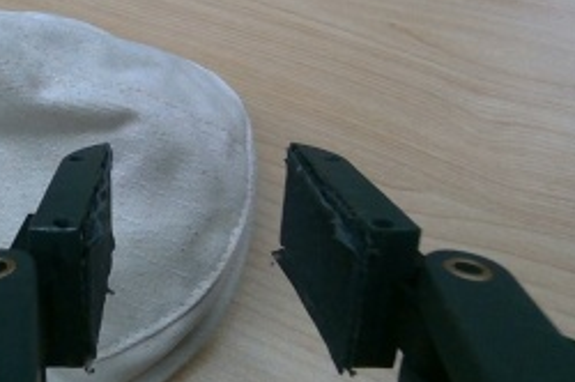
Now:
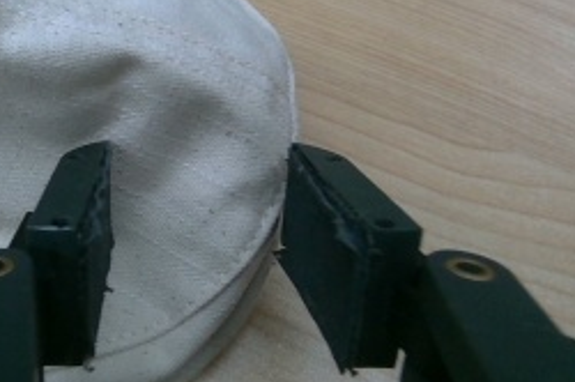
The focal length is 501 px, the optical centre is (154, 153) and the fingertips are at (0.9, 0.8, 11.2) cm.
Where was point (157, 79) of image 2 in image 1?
[148, 130]
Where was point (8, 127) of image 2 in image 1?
[35, 168]
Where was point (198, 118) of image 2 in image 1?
[180, 160]
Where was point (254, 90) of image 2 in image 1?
[215, 142]
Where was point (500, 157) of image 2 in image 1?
[421, 196]
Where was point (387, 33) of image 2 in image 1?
[334, 100]
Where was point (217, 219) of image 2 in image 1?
[198, 238]
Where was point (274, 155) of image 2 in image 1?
[233, 188]
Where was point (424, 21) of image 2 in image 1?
[363, 91]
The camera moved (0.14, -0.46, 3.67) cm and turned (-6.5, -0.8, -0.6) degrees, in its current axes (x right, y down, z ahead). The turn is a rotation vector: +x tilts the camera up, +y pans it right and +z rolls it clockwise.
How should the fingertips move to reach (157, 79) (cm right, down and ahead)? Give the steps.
Match in image 1: (148, 130)
Lens distortion: small
Corrected for the turn = (148, 130) rotated by (6.5, 0.8, 0.6) degrees = (156, 72)
Shift in y = 72 - 79 = -7 px, too small to triangulate
Depth by eye: about 10.9 cm
Right of the camera = (x - centre x) * depth / focal length = (157 - 154) * 10.9 / 501 = 0.1 cm
Down from the camera = (y - centre y) * depth / focal length = (79 - 153) * 10.9 / 501 = -1.6 cm
Offset = (right, down, depth) - fingertips = (0.1, -1.6, 10.9) - (0.9, 0.8, 11.2) = (-0.8, -2.4, -0.3) cm
If I closed now, would that point be between the fingertips? no
